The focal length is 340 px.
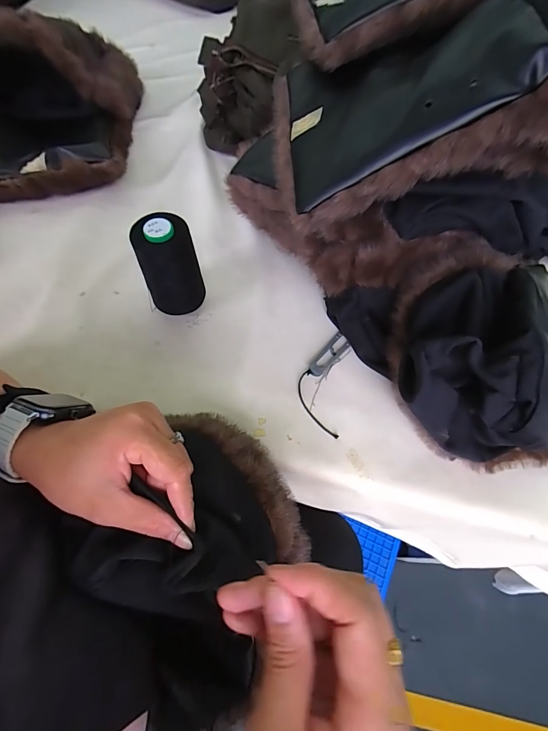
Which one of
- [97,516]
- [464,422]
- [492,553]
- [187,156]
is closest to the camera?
[97,516]

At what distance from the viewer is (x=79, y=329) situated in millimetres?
403

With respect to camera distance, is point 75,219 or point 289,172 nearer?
point 289,172

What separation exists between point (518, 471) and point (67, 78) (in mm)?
805

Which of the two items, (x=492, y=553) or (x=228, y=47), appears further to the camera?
(x=228, y=47)

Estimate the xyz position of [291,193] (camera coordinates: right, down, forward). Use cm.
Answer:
(1.6, -15.8, 31.4)

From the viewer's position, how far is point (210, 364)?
0.401 m

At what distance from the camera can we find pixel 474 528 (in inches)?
15.02

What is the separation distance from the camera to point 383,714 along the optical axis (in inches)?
4.75

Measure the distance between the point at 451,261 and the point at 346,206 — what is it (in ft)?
0.382

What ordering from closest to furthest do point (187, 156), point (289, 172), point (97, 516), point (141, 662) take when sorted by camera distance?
point (97, 516), point (141, 662), point (289, 172), point (187, 156)

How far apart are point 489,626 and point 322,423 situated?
113.1 centimetres

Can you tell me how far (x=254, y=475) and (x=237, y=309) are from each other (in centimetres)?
22.7

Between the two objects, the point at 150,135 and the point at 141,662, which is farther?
the point at 150,135

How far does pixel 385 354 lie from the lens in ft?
1.186

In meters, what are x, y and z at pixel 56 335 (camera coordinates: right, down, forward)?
(-0.254, -0.035, 0.399)

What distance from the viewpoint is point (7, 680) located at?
0.164 metres

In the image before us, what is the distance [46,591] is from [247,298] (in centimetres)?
34.6

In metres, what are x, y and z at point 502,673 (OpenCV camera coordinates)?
(0.646, 0.871, 0.965)

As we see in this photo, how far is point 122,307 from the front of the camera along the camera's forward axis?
42.8cm

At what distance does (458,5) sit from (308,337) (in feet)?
1.089

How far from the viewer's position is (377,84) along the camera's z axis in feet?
0.996

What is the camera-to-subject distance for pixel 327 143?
30.9cm
